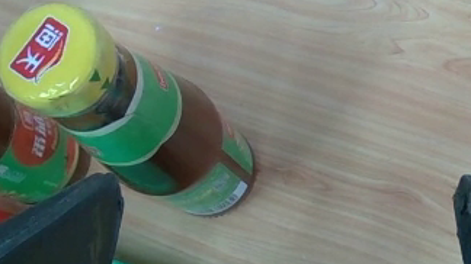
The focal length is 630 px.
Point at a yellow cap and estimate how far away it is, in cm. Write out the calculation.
Position in the image: (55, 50)
Edge pixels: (16, 21), (96, 101)
Apparent span = sqrt((96 - 16)^2 + (101 - 21)^2) = 113 px
True span ≈ 3.3 cm
Distance = focal length * true span / apparent span = 630 * 3.3 / 113 = 18.4 cm
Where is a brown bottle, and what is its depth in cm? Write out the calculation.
Position in the image: (137, 115)
Edge pixels: (95, 156), (160, 69)
Apparent span = sqrt((160 - 95)^2 + (156 - 69)^2) = 109 px
True span ≈ 3.8 cm
Distance = focal length * true span / apparent span = 630 * 3.8 / 109 = 22.0 cm
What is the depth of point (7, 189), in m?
0.30
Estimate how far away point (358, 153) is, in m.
0.35
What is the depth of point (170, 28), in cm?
39.0
